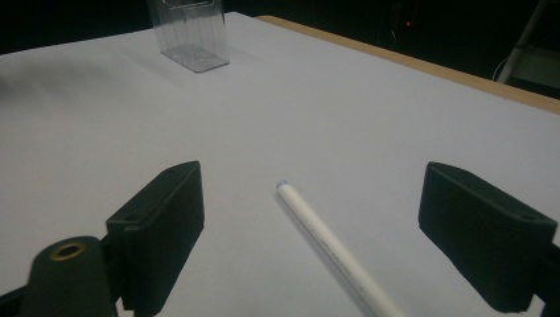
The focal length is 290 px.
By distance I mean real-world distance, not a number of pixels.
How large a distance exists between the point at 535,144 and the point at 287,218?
0.271m

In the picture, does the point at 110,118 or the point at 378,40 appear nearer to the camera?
the point at 110,118

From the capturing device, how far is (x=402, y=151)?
0.277 metres

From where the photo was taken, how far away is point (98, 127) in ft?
0.999

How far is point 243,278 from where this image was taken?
176 mm

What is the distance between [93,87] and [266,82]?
0.752 feet

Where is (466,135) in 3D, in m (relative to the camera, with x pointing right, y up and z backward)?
(0.196, 0.024, -0.299)

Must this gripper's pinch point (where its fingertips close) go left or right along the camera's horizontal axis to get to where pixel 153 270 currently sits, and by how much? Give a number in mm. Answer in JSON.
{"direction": "left", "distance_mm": 37}

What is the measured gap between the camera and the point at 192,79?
40.1 centimetres

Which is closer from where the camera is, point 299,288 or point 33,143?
point 299,288

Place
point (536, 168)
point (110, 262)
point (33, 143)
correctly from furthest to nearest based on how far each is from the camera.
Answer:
point (33, 143)
point (536, 168)
point (110, 262)

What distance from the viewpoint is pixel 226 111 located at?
33.3cm

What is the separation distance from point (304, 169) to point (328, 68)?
0.786 feet

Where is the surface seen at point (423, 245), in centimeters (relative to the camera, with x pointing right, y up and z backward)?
(9.8, -5.9, -19.5)

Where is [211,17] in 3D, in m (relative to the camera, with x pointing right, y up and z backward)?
(-0.094, 0.195, -0.398)

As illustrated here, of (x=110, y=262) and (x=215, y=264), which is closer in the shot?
(x=110, y=262)

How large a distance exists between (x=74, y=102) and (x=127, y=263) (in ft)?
1.212

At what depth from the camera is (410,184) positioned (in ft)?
0.791

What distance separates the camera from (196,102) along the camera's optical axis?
1.146 feet

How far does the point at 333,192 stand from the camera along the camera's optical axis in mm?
234

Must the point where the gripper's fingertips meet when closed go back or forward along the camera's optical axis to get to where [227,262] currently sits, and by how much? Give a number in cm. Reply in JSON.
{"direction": "forward", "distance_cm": 7.2}

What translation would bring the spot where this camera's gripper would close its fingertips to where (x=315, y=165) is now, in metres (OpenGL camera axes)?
(0.023, 0.000, -0.147)

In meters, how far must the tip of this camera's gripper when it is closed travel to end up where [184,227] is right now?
0.049

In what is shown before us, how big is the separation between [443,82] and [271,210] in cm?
33.3

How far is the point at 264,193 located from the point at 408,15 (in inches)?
86.94

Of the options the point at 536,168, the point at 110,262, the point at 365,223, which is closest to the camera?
the point at 110,262

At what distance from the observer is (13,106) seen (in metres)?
0.336
